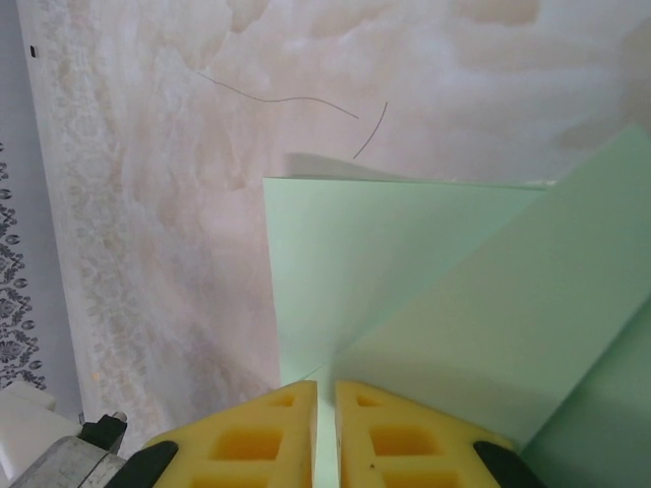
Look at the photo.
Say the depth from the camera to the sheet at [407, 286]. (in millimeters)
That's 77mm.
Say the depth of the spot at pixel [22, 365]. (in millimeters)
That's 536mm.
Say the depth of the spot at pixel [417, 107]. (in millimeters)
That's 72mm.
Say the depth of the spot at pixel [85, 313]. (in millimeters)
That's 395mm.
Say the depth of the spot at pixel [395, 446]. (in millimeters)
That's 71mm.
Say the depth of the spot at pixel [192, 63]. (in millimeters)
That's 136mm.
